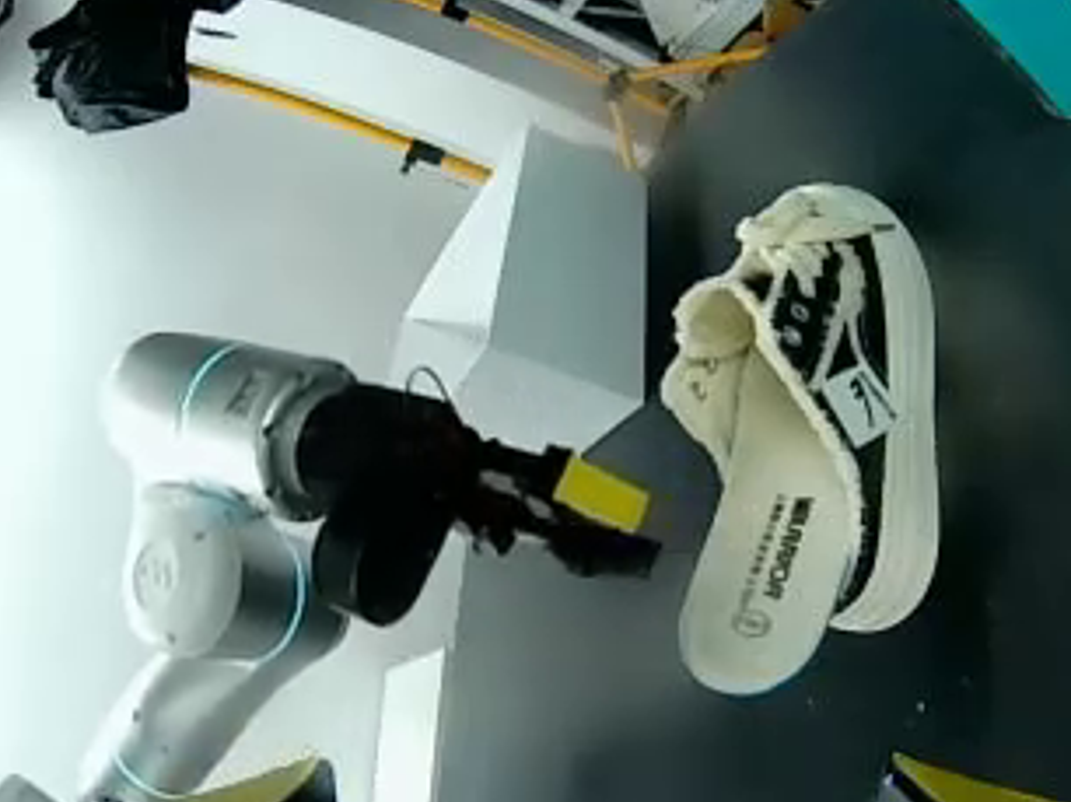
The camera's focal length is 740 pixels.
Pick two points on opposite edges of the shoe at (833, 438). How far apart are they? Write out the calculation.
Physical size ≈ 11.6 cm
Opposite edges: (699, 441), (937, 436)
Size in pixels = sqrt((937 - 699)^2 + (441 - 436)^2) = 238 px
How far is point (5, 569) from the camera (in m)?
1.198
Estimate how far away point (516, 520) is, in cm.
37.1
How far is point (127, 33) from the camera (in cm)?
101.9
